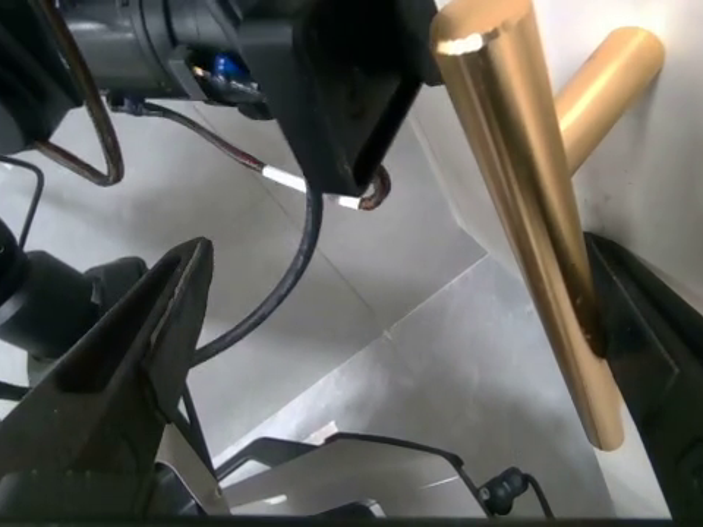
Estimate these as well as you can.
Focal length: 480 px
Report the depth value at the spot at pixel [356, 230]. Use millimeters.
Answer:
757
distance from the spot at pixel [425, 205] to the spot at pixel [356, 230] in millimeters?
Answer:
118
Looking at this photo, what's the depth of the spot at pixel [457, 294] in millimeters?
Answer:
858
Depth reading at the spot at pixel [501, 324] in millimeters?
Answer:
783
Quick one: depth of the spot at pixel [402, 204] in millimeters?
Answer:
750
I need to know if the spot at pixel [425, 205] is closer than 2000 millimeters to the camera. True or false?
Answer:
true
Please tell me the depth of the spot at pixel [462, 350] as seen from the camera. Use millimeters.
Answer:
807
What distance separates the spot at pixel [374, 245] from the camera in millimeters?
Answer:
786
